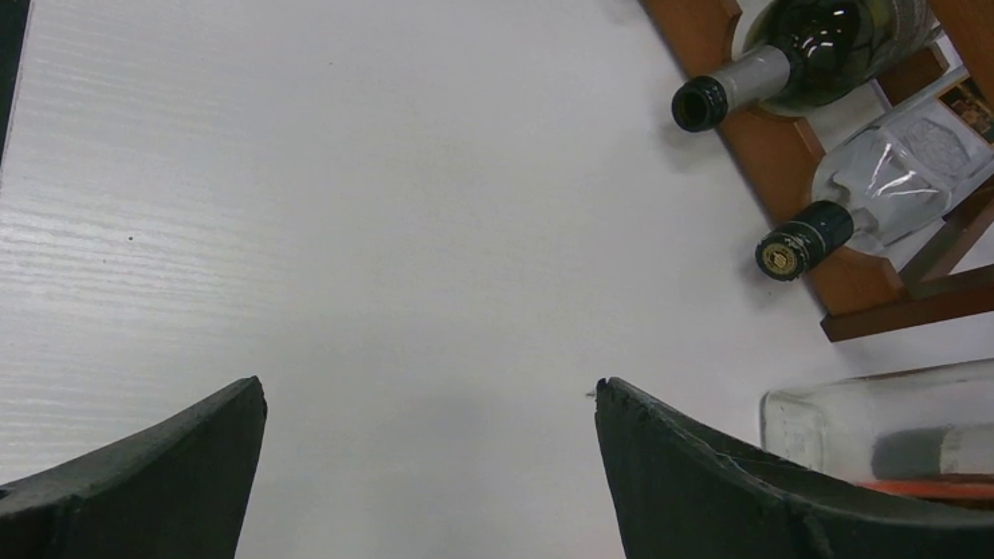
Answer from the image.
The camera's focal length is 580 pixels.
To approach the black cap at (802, 241) from its side facing toward the gripper, should you come in from the right or left, in the camera's view? -> Left.
Where, left or right, would the bottle at (900, 173) be in a top-bottom flipped copy of the picture? -> Right.
Imagine arms parked at each side of the frame. Which arm, right or left, would need to stretch more to reach the black cap at (802, 241)? -> Left.
